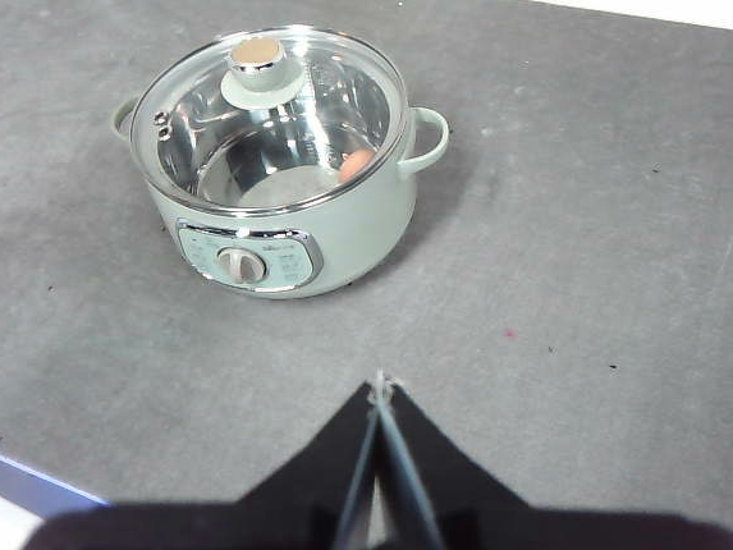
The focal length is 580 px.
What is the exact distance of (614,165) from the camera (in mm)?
611

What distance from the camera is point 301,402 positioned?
0.492 metres

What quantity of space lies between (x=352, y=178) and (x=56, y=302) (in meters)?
0.329

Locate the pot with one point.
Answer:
[285, 209]

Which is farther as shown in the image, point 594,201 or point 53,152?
point 53,152

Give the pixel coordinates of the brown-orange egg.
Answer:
(357, 164)

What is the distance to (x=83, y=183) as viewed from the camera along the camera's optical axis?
663 mm

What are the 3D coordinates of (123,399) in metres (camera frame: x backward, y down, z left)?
(-0.507, 0.108, 0.210)

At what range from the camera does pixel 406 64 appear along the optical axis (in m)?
0.741

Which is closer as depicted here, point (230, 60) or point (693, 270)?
point (230, 60)

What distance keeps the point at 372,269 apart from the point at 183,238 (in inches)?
6.97

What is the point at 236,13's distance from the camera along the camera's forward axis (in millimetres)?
839

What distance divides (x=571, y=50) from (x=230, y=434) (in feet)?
2.001

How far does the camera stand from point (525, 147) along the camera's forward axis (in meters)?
0.638

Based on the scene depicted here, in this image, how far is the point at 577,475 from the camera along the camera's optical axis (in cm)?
43.6

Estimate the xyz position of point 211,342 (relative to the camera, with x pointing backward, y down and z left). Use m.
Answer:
(-0.533, 0.062, 0.142)

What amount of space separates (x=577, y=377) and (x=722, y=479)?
0.125 meters

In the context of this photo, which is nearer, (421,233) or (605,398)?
(605,398)

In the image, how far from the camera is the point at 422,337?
1.694ft
